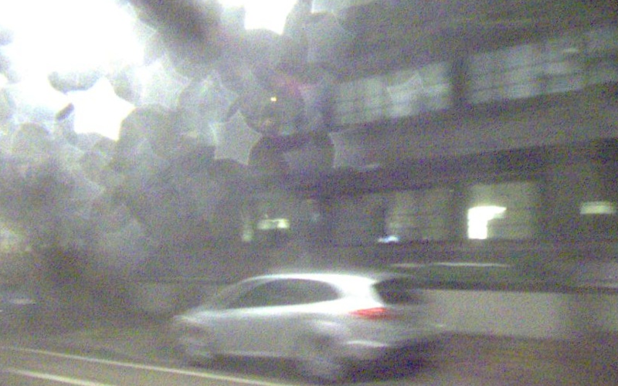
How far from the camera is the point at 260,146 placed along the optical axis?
30.3m

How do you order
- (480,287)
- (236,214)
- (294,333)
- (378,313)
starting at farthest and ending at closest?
(236,214)
(480,287)
(294,333)
(378,313)

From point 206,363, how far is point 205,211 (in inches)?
908

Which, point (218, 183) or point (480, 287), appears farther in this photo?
point (218, 183)

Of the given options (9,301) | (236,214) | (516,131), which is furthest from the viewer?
(236,214)

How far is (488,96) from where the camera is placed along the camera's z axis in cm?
2430

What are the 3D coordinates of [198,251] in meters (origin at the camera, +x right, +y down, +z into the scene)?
(-4.57, 2.40, 32.30)

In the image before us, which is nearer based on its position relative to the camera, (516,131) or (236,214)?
(516,131)

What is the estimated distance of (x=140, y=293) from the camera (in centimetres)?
2188

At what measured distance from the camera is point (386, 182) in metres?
25.5

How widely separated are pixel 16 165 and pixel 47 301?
86.9 feet

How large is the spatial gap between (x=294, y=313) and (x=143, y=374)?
245 centimetres

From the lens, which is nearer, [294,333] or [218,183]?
[294,333]

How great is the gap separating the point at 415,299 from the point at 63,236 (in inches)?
1432

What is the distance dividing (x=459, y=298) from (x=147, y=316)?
9.65m

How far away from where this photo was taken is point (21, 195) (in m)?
43.9

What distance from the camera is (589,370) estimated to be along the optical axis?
836 centimetres

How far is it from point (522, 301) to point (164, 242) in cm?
2519

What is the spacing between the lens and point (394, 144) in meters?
27.0

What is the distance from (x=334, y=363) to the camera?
10.1 metres

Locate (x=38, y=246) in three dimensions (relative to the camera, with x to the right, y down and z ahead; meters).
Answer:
(-15.59, 3.05, 45.24)

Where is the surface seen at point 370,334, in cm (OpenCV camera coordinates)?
(79, 178, 981)

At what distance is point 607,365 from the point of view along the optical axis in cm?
838
